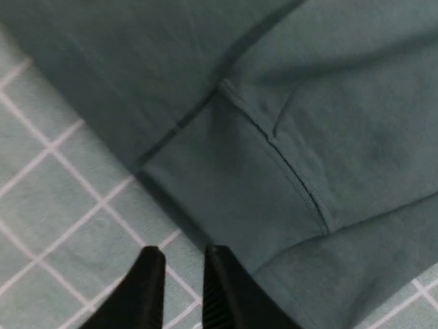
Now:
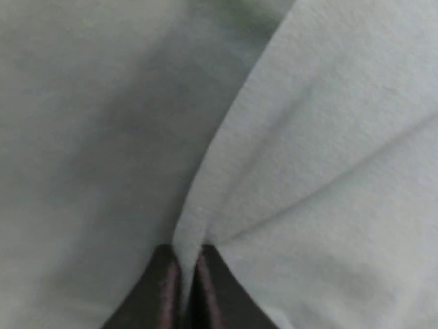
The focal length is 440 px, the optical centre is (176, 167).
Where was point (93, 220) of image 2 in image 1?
[218, 68]
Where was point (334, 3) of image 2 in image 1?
out of view
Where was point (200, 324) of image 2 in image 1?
on the gripper
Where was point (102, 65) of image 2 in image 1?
out of view
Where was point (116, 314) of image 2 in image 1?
on the gripper
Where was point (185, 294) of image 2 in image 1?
on the gripper
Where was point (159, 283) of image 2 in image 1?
on the gripper
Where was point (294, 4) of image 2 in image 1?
out of view
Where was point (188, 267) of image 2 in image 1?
on the gripper
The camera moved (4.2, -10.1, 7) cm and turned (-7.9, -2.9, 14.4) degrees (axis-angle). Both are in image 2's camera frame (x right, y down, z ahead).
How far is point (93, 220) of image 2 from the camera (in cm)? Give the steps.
In image 1: (218, 68)
Lens distortion: small
Corrected for the turn = (218, 68) rotated by (7.9, 2.9, -14.4) degrees = (208, -9)
Disparity in y = -9 - 220 = -229 px
Pixels from centre = -9 - 167 = -176 px
Depth = (focal length × move down - pixels from centre × move ahead) / disparity = (440 × (-10.1) - (-176) × 7) / (-229) = (-4444 - (-1232)) / (-229) = -3212 / (-229) = 14.0 cm
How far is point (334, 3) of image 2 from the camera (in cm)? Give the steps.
In image 1: out of view, so can't triangulate
Depth by eye ≈ 11.9 cm
